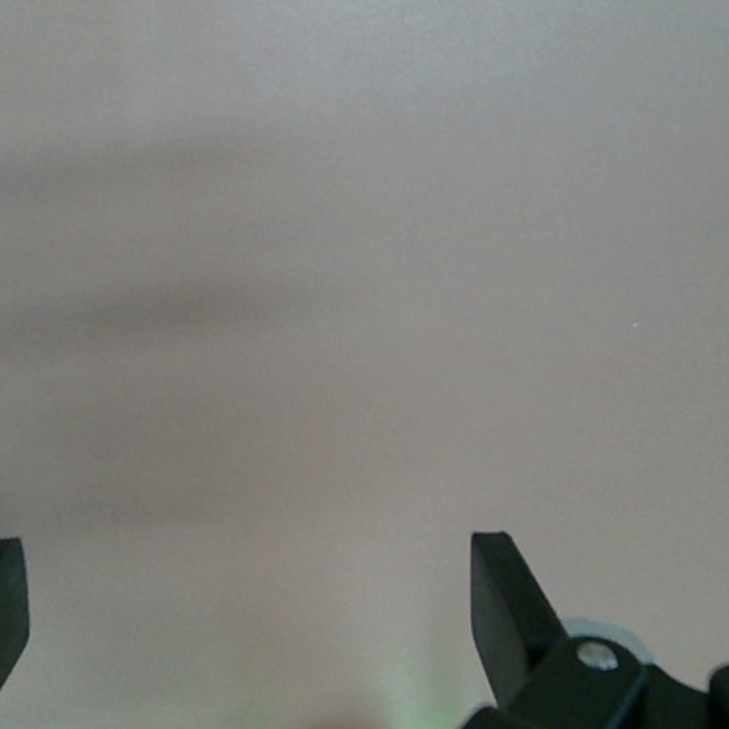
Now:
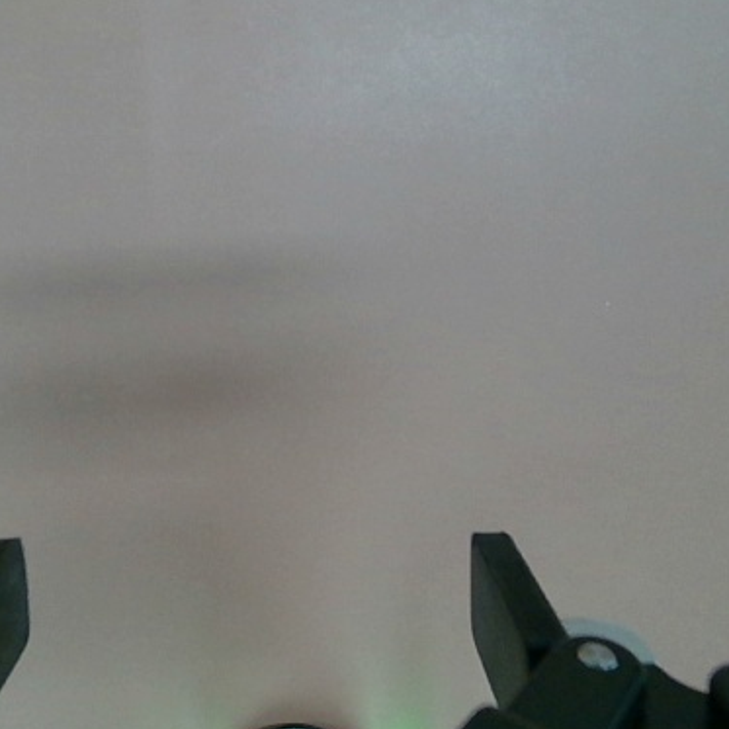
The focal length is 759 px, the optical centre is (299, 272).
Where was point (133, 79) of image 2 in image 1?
[119, 119]
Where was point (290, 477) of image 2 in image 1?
[315, 517]
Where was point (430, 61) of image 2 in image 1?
[444, 81]
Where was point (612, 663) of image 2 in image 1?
on the gripper
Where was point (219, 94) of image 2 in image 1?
[215, 131]
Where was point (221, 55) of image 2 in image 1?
[214, 88]
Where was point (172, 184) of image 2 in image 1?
[171, 230]
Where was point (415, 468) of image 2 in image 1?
[442, 498]
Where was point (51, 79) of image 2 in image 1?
[28, 124]
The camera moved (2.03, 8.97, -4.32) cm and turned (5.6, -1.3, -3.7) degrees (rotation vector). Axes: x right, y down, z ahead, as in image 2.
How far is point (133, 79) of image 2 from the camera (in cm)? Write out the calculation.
Match in image 1: (119, 119)
Lens distortion: small
Without the rotation = (119, 119) rotated by (-5.6, 1.3, 3.7) degrees = (147, 185)
Shift in y = 185 - 79 = 106 px
Pixels from centre = 185 - 272 = -87 px
Depth = (focal length × move down - pixels from centre × move ahead) / shift = (759 × 8.97 - (-87) × (-4.32)) / 106 = (6808.23 - 375.84) / 106 = 6432.39 / 106 = 60.7 cm
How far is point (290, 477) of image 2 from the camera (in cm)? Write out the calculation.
Match in image 1: (315, 517)
Lens distortion: small
Without the rotation = (315, 517) rotated by (-5.6, 1.3, 3.7) degrees = (314, 603)
Shift in y = 603 - 477 = 126 px
Pixels from centre = 603 - 272 = 331 px
Depth = (focal length × move down - pixels from centre × move ahead) / shift = (759 × 8.97 - 331 × (-4.32)) / 126 = (6808.23 - (-1429.92)) / 126 = 8238.15 / 126 = 65.4 cm
